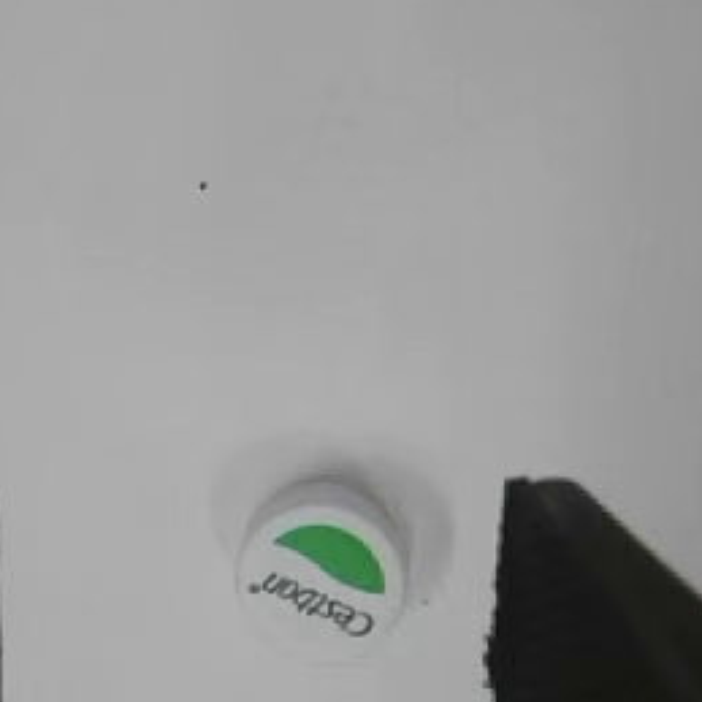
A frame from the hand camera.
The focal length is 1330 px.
What gripper opening do I need for the cap? A rough figure will do.
The cap: about 3 centimetres.

